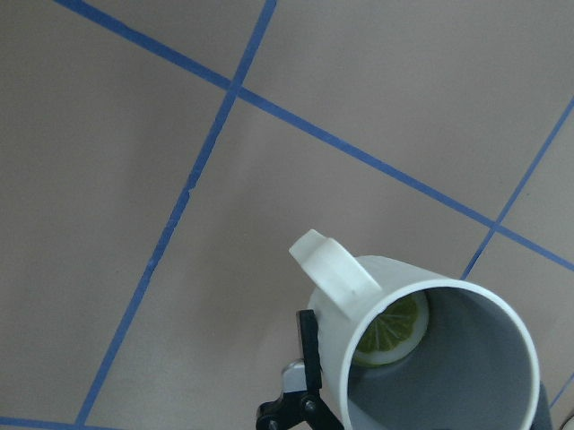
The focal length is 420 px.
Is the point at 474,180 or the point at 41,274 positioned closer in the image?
the point at 41,274

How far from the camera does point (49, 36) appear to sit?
316 millimetres

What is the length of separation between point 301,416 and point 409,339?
0.091 metres

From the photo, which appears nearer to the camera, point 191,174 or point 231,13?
point 231,13

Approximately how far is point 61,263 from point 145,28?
0.221 metres

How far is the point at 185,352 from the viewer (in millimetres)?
462

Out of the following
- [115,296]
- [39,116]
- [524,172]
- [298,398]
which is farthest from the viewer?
[524,172]

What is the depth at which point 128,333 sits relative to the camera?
1.411 ft

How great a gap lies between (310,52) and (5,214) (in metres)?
0.302

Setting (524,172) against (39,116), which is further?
(524,172)

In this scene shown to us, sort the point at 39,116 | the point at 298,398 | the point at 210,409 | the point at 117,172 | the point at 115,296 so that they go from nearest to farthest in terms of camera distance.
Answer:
the point at 298,398, the point at 39,116, the point at 117,172, the point at 115,296, the point at 210,409

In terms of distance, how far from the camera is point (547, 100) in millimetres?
507

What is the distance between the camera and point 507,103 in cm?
48.7

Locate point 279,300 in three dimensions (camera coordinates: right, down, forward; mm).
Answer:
(-9, 96, 481)

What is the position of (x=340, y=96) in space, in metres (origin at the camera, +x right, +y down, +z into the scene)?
(0.052, -0.120, 0.414)

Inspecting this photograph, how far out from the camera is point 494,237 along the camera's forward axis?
564mm

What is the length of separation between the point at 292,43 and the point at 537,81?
1.020 ft

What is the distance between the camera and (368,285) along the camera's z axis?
0.190 meters

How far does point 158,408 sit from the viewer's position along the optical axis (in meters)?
0.477

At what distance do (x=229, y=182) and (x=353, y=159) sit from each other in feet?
0.447

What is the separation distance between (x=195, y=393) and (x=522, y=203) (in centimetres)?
48.4

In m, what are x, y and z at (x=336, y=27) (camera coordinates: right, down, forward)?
(0.046, -0.177, 0.387)

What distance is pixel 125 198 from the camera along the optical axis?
1.244 feet
